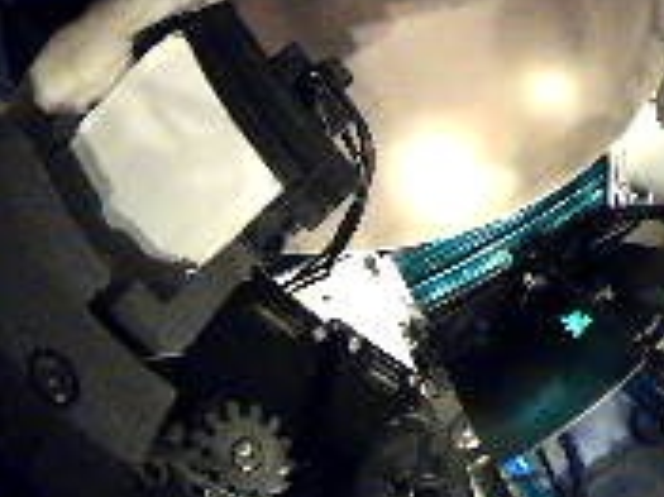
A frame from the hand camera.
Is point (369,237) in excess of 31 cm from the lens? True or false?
False
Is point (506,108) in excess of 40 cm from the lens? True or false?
False
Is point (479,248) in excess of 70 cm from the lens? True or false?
False
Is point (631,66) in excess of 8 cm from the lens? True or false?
True
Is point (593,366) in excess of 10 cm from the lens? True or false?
True
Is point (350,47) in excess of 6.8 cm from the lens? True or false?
True
